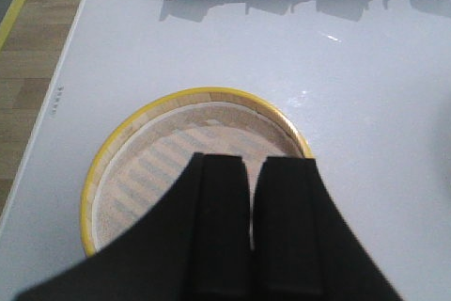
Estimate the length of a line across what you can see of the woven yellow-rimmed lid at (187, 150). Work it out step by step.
True size ≈ 20.3 cm
Endpoints: (82, 194), (281, 112)
Size in the image = sqrt((281 - 82)^2 + (194 - 112)^2) = 215 px
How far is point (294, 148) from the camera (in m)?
0.457
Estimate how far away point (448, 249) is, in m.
0.423
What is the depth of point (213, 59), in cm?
59.0
